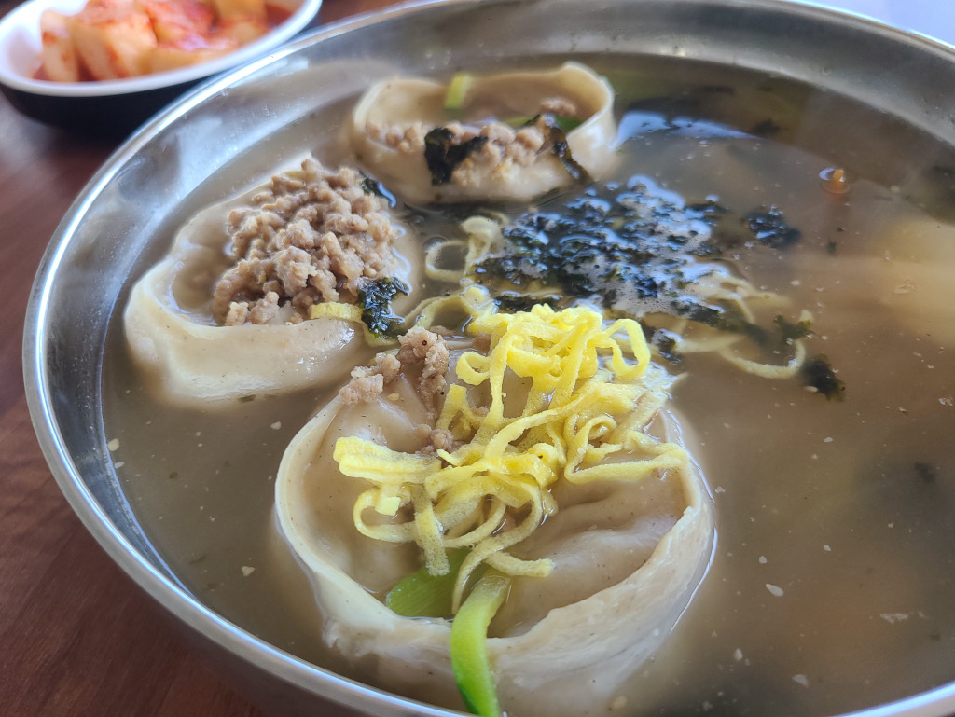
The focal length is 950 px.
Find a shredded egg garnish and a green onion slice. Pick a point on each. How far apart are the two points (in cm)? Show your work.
Shredded egg garnish: at (518, 439), depth ≈ 17.2 cm
Green onion slice: at (426, 591), depth ≈ 16.2 cm
Offset across the image ≈ 3.0 cm
Depth offset = 17.2 - 16.2 = 1.0 cm
Distance = √(offset across the image² + depth offset²) = √(3.0² + 1.0²) = 3.2 cm
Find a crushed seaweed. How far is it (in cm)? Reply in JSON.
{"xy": [381, 306], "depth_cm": 20.9}
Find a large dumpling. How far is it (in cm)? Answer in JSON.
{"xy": [270, 288], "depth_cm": 20.5}
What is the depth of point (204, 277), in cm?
21.9
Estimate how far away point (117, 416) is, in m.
0.20
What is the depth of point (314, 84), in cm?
26.5
